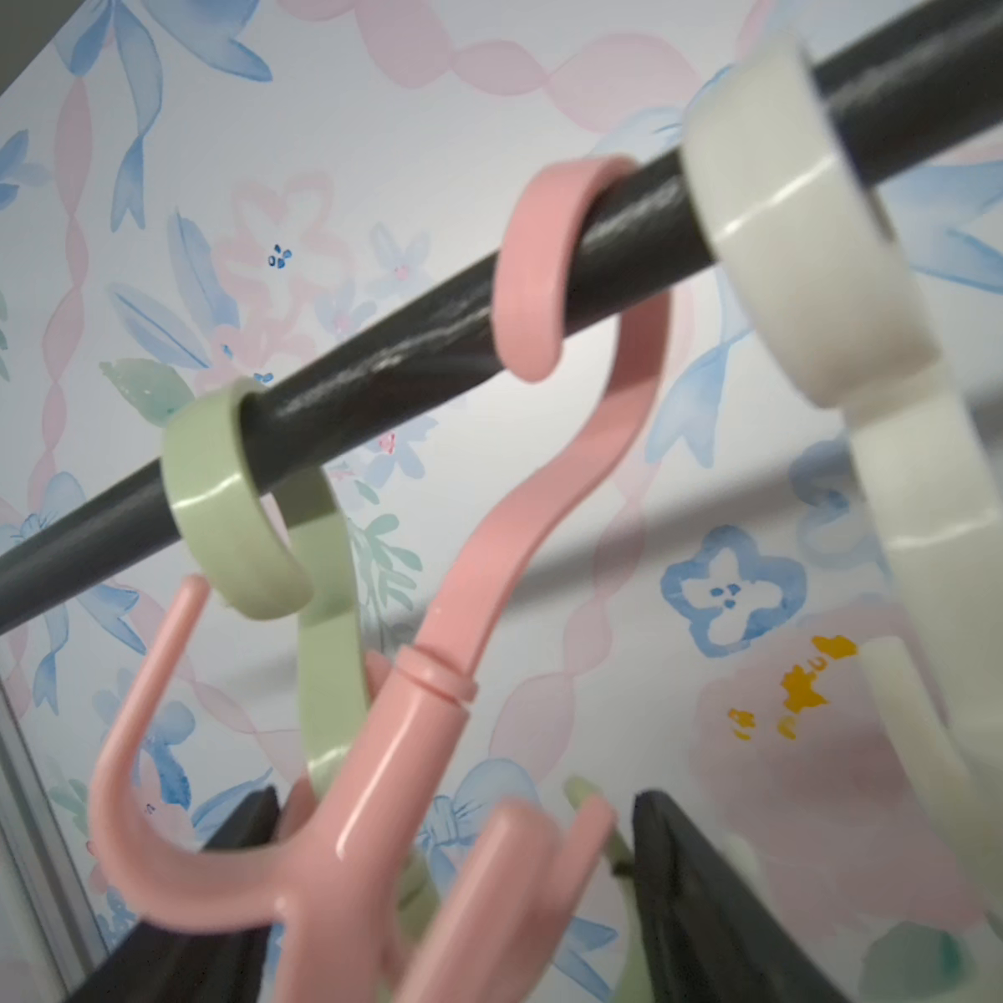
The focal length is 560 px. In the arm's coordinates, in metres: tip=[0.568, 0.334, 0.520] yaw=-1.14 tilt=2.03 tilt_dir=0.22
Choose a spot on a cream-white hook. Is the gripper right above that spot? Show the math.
Cream-white hook: pixel (820, 287)
Where the gripper would land: (469, 822)
Error right in the picture ≈ 0.065 m
Error up in the picture ≈ -0.033 m, after correcting for the viewing angle (in raw pixels, the point is above the landing spot)
Picture right, in the arm's axes = (cos(yaw), sin(yaw)) = (cos(-1.14), sin(-1.14)) = (0.418, -0.909)
Picture up, in the arm's axes = (-sin(yaw), cos(yaw)) = (0.909, 0.418)
Move = error right · picture right + error up · picture up = 0.065 · (0.418, -0.909) + (-0.033) · (0.909, 0.418) = (-0.003, -0.073) m
Goal = tip + move = (0.568, 0.334) + (-0.003, -0.073) = (0.565, 0.261) m
Length of the move = √((-0.003)² + (-0.073)²) = 0.073 m
Lined up (within 0.02 m)? 0.073 ≥ 0.02, so no
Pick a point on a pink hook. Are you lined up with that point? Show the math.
Pink hook: pixel (422, 723)
Where the gripper would land: (469, 822)
Error right in the picture ≈ 0.003 m
Error up in the picture ≈ -0.020 m, after correcting for the viewing angle (in raw pixels, the point is above the landing spot)
Picture right, in the arm's axes = (cos(yaw), sin(yaw)) = (cos(-1.14), sin(-1.14)) = (0.418, -0.909)
Picture up, in the arm's axes = (-sin(yaw), cos(yaw)) = (0.909, 0.418)
Move = error right · picture right + error up · picture up = 0.003 · (0.418, -0.909) + (-0.020) · (0.909, 0.418) = (-0.017, -0.011) m
Goal = tip + move = (0.568, 0.334) + (-0.017, -0.011) = (0.551, 0.323) m
Length of the move = √((-0.017)² + (-0.011)²) = 0.02025 m
Lined up (within 0.02 m)? 0.02025 ≥ 0.02, so no
